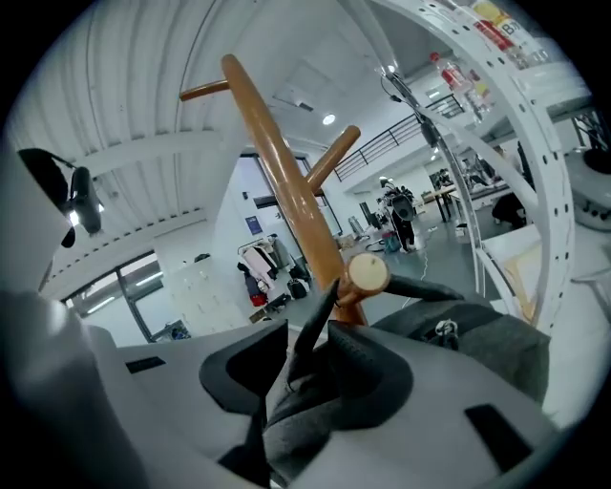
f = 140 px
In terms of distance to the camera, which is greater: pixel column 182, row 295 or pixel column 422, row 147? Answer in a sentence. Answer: Depth comparison of pixel column 182, row 295 and pixel column 422, row 147: the farther is pixel column 422, row 147.
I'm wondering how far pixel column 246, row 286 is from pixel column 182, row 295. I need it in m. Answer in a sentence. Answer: A straight line from pixel column 182, row 295 to pixel column 246, row 286 would be 1.21 m long.
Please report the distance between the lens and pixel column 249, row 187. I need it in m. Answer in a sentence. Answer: The photo places pixel column 249, row 187 at a depth of 3.61 m.
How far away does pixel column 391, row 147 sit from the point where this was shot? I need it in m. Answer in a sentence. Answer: Pixel column 391, row 147 appears at a camera distance of 3.98 m.
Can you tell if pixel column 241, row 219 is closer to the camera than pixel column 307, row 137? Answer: yes
